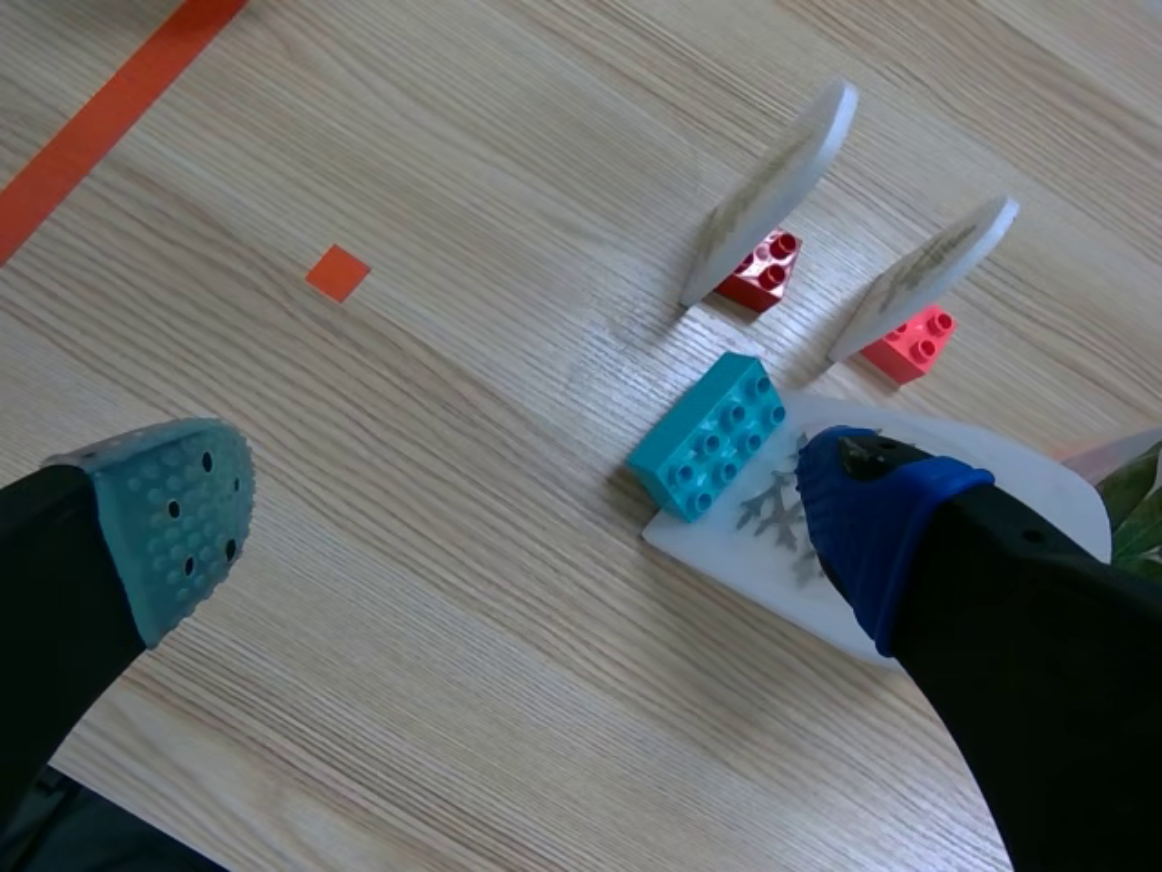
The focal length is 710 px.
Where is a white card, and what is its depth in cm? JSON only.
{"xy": [805, 153], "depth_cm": 23.1}
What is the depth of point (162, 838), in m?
0.253
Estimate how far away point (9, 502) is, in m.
0.075
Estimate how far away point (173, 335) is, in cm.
28.5
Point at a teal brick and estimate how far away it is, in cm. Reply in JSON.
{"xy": [699, 445], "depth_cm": 27.5}
